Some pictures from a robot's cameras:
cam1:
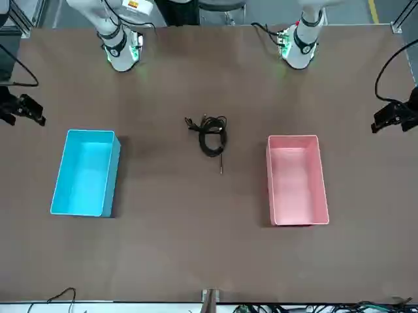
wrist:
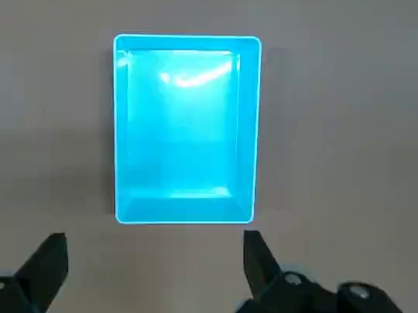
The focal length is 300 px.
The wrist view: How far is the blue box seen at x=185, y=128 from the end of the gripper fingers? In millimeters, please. 448
